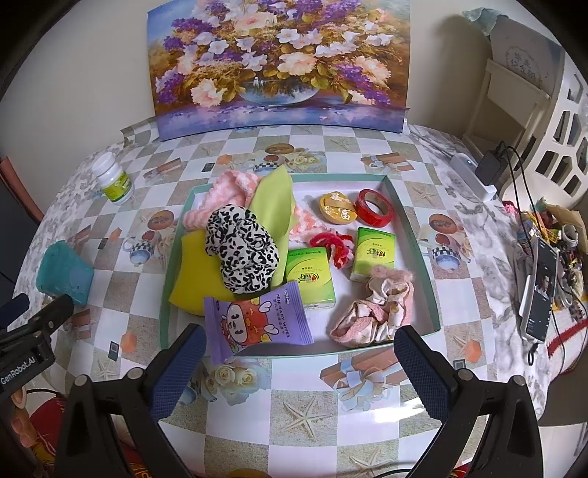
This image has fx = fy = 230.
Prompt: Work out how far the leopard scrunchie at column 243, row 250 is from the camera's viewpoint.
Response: 19.6 cm

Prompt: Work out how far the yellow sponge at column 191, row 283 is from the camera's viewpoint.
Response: 21.4 cm

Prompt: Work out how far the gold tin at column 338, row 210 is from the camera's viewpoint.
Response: 27.6 cm

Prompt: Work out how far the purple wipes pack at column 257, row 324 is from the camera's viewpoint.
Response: 18.1 cm

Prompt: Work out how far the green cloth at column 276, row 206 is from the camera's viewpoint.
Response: 23.4 cm

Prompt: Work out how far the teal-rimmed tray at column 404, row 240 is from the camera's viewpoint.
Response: 26.8 cm

